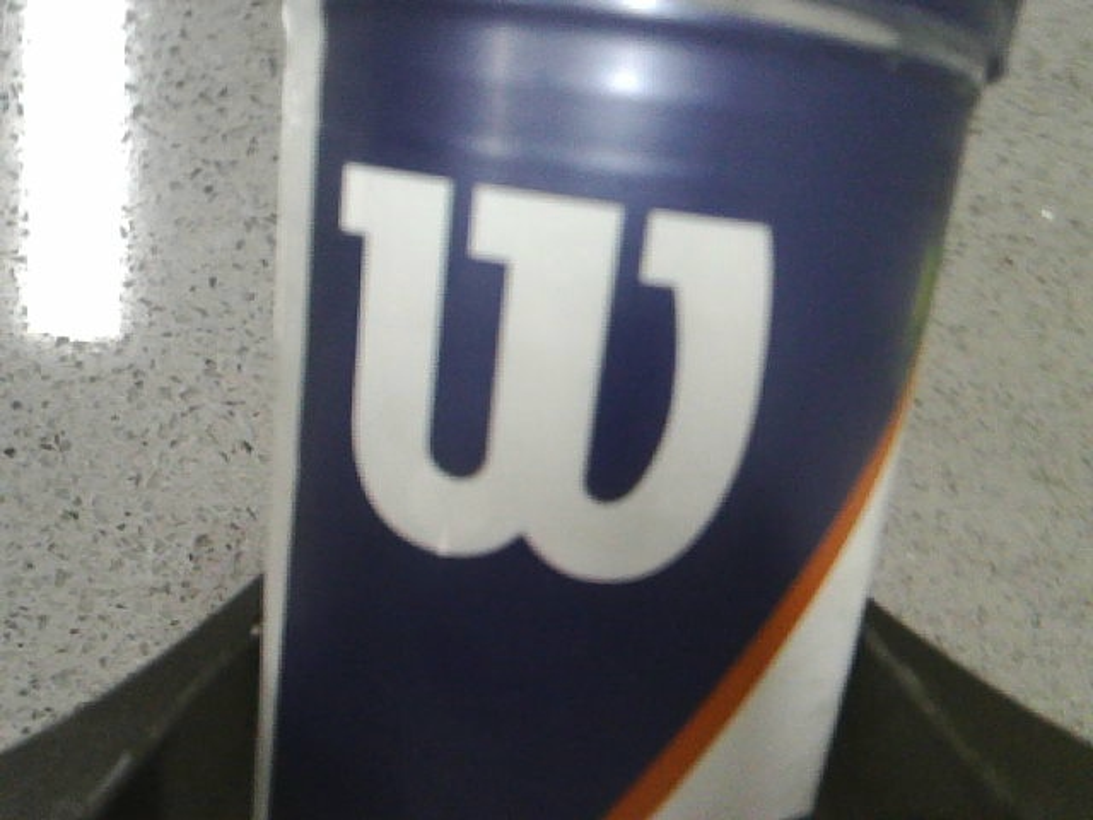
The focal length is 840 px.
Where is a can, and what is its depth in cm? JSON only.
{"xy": [608, 248], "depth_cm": 6.4}
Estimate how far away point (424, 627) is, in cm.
7.3
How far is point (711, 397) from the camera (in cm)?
6.7
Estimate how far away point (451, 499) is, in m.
0.070
